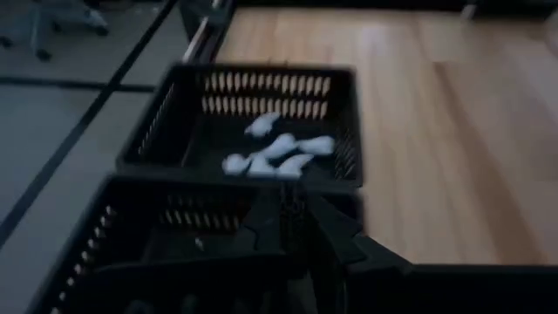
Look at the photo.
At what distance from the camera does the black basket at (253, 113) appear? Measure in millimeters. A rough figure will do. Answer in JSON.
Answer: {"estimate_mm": 258}
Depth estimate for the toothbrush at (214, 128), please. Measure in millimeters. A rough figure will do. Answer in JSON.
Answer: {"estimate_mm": null}
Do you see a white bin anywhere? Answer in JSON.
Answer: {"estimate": false}
